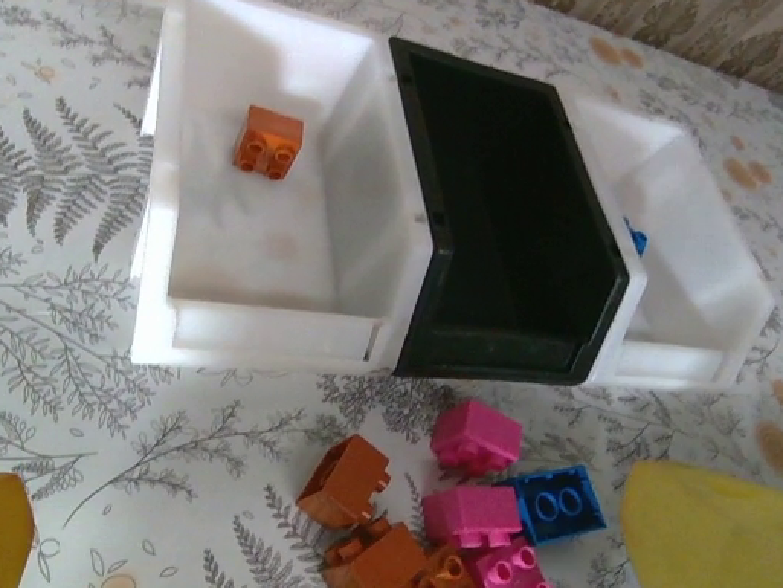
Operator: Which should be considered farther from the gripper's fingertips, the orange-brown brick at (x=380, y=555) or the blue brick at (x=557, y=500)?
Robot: blue brick
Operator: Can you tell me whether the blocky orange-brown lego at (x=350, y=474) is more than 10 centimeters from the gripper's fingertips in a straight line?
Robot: yes
